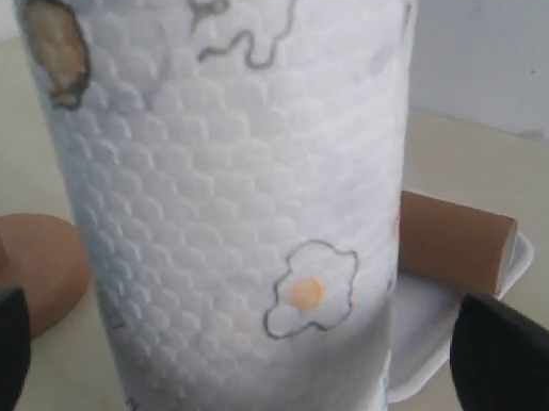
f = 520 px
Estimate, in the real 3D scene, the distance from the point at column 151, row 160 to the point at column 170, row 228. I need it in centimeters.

1.4

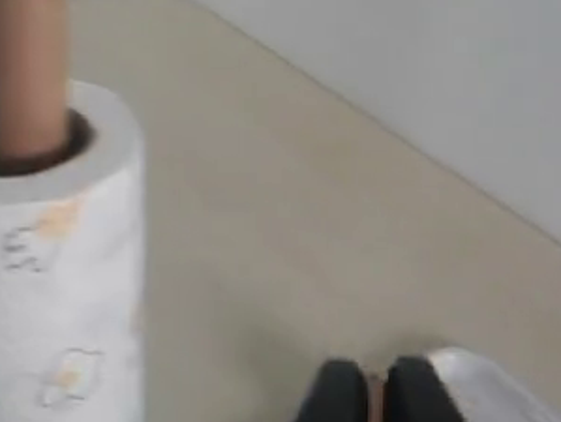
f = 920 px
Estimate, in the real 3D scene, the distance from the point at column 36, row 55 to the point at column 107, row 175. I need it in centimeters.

4.2

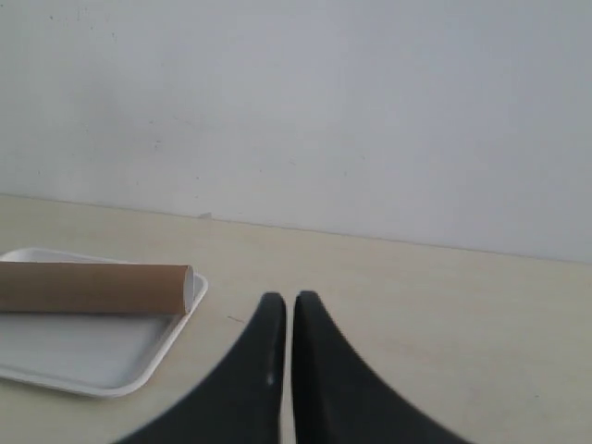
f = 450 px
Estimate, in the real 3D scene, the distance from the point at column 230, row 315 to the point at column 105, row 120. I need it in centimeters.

38.1

